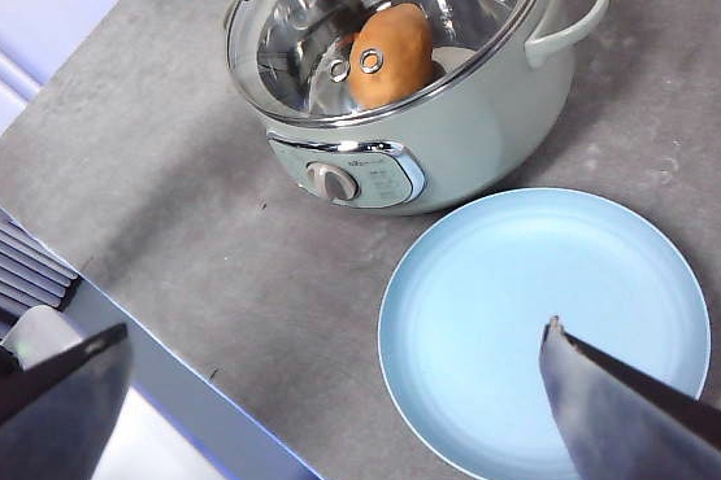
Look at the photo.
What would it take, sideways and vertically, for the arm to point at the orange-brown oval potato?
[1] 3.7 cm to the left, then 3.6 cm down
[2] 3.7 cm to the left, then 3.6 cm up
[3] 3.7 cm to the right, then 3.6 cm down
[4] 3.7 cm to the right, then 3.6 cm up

4

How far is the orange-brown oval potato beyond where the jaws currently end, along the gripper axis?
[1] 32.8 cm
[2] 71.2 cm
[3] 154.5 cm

1

